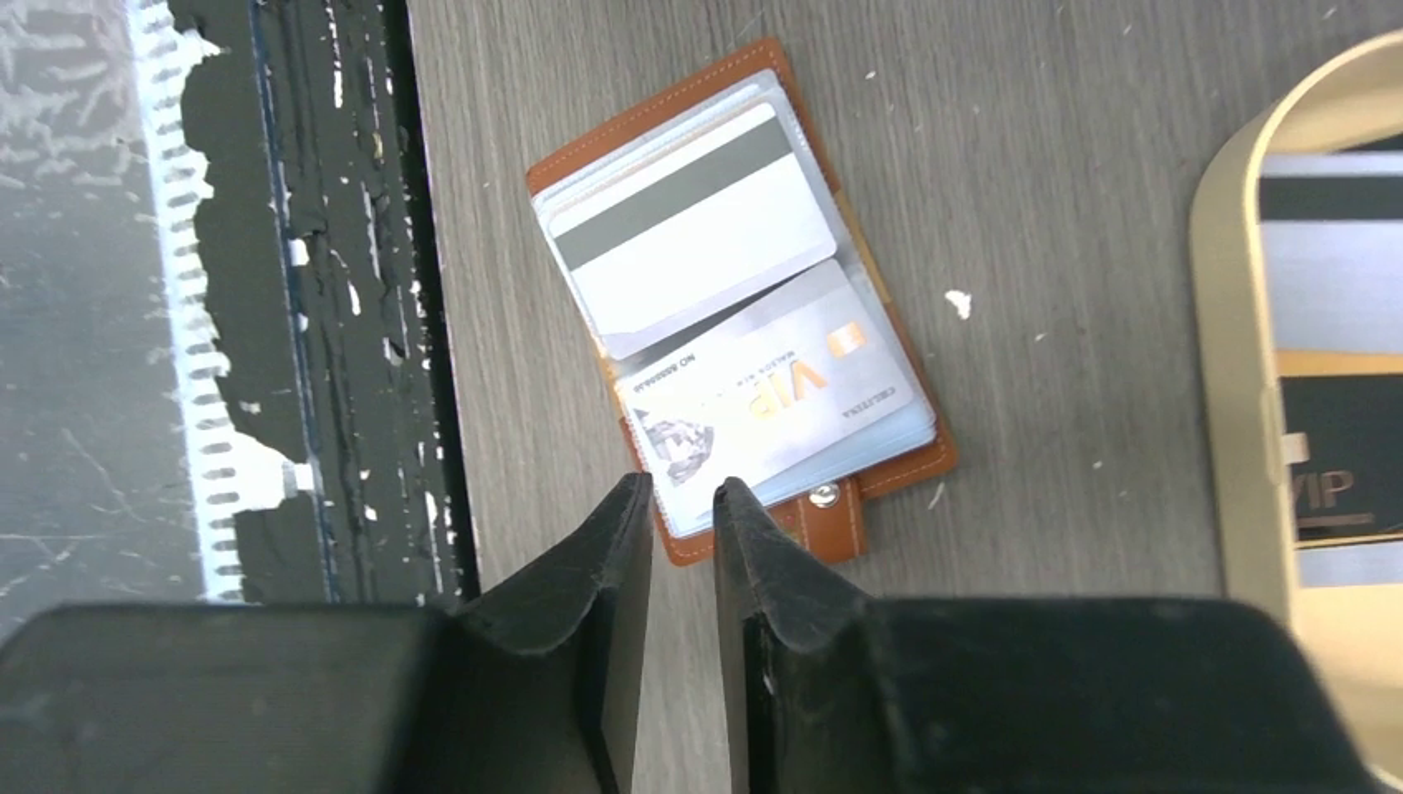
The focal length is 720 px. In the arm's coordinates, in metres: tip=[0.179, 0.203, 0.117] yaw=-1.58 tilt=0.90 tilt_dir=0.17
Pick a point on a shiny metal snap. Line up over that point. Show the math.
Shiny metal snap: pixel (826, 495)
Where the gripper would land: (744, 461)
Error right in the image: about 0.027 m
Error up in the image: about -0.010 m
Image right, in the arm's axes = (cos(yaw), sin(yaw)) = (cos(-1.58), sin(-1.58)) = (-0.009, -1.000)
Image up, in the arm's axes = (-sin(yaw), cos(yaw)) = (1.000, -0.009)
Move = error right * image right + error up * image up = 0.027 * (-0.009, -1.000) + (-0.010) * (1.000, -0.009) = (-0.010, -0.027) m
Target = tip + move = (0.179, 0.203) + (-0.010, -0.027) = (0.169, 0.176) m
Length of the move = sqrt((-0.010)^2 + (-0.027)^2) = 0.029 m
Lined up already (within 0.02 m)? 0.029 >= 0.02, so no
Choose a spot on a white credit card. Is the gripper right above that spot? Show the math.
White credit card: pixel (786, 379)
Where the gripper would land: (744, 461)
Error right in the image: about 0.014 m
Error up in the image: about 0.028 m
Image right, in the arm's axes = (cos(yaw), sin(yaw)) = (cos(-1.58), sin(-1.58)) = (-0.009, -1.000)
Image up, in the arm's axes = (-sin(yaw), cos(yaw)) = (1.000, -0.009)
Move = error right * image right + error up * image up = 0.014 * (-0.009, -1.000) + 0.028 * (1.000, -0.009) = (0.028, -0.014) m
Target = tip + move = (0.179, 0.203) + (0.028, -0.014) = (0.207, 0.189) m
Length of the move = sqrt(0.028^2 + (-0.014)^2) = 0.031 m
Lined up (within 0.02 m)? 0.031 >= 0.02, so no
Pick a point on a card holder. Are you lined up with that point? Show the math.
Card holder: pixel (703, 103)
Where the gripper would land: (744, 461)
Error right in the image: about -0.012 m
Error up in the image: about 0.120 m
Image right, in the arm's axes = (cos(yaw), sin(yaw)) = (cos(-1.58), sin(-1.58)) = (-0.009, -1.000)
Image up, in the arm's axes = (-sin(yaw), cos(yaw)) = (1.000, -0.009)
Move = error right * image right + error up * image up = -0.012 * (-0.009, -1.000) + 0.120 * (1.000, -0.009) = (0.120, 0.011) m
Target = tip + move = (0.179, 0.203) + (0.120, 0.011) = (0.299, 0.214) m
Length of the move = sqrt(0.120^2 + 0.011^2) = 0.121 m
Lined up (within 0.02 m)? 0.121 >= 0.02, so no
